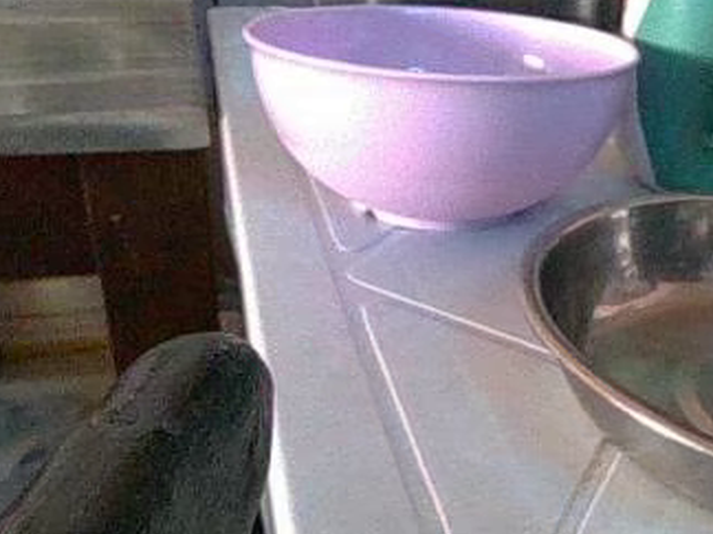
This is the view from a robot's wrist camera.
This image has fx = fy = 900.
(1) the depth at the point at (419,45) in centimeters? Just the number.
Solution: 39.4
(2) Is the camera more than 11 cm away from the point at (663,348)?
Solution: Yes
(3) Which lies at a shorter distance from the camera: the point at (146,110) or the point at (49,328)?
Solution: point at (146,110)
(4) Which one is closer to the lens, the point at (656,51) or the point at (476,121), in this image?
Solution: point at (476,121)
